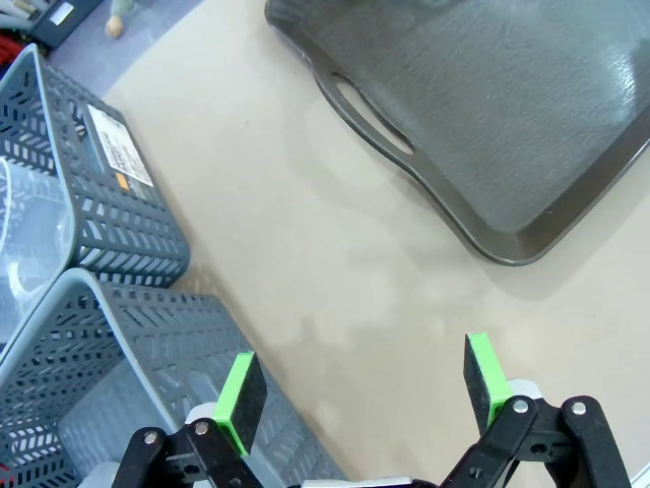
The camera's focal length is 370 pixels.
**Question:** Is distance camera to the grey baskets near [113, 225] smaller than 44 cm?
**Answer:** Yep

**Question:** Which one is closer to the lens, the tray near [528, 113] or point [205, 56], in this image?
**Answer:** The tray near [528, 113]

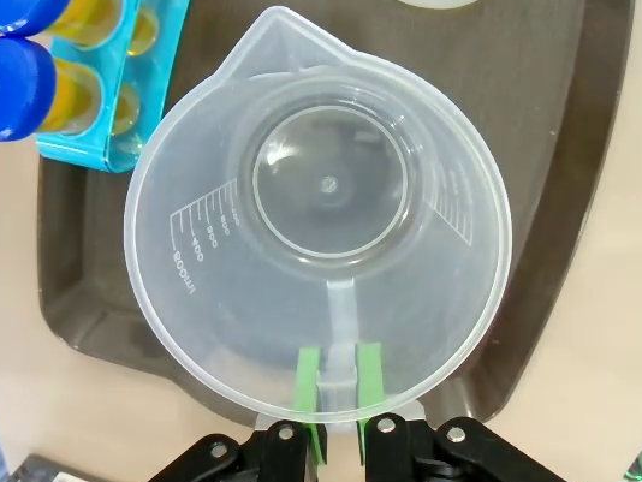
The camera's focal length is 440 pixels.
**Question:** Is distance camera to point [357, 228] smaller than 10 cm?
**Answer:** Nope

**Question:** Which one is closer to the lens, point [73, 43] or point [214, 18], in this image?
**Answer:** Point [73, 43]

